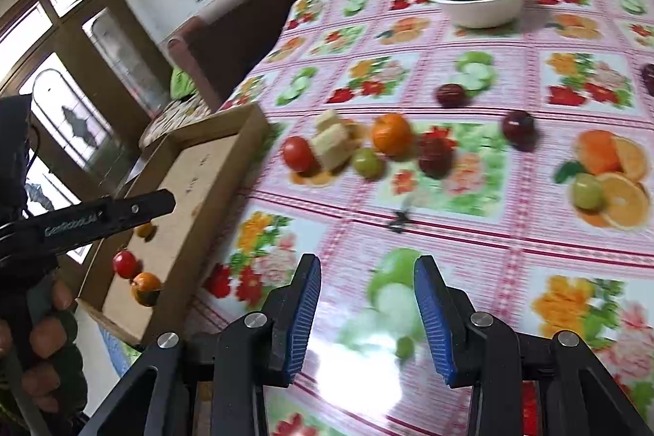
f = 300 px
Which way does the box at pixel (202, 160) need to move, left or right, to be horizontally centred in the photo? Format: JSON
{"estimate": "right"}
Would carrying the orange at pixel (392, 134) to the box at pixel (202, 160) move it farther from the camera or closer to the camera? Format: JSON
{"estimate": "farther"}
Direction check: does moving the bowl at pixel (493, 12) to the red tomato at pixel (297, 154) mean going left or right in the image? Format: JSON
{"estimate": "left"}
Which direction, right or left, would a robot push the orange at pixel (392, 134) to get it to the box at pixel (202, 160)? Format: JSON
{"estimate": "left"}
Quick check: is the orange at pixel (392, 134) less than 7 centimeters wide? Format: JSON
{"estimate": true}
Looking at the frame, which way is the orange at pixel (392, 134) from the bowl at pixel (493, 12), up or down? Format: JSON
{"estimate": "down"}
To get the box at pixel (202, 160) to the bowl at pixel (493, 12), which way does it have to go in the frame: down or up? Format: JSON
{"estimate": "up"}
